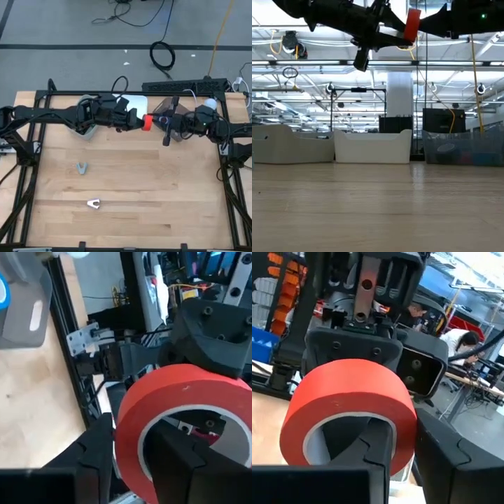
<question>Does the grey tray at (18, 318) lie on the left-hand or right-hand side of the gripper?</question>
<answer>left</answer>
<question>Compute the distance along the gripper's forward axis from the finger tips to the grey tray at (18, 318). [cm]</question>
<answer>27</answer>
